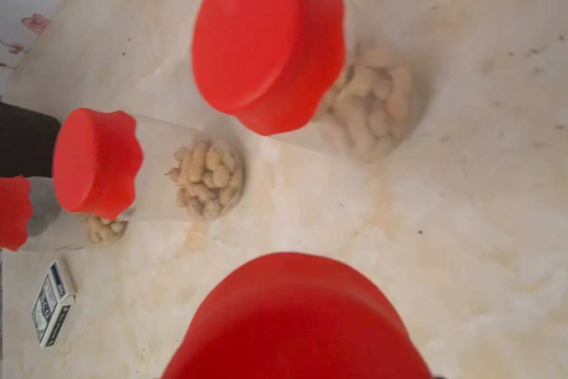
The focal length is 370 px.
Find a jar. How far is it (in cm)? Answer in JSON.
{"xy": [294, 64], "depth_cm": 14.3}
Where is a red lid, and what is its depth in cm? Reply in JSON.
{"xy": [268, 37], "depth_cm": 14.6}
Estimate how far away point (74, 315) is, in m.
0.52
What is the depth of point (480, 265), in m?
0.21
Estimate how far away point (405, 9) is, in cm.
25.1
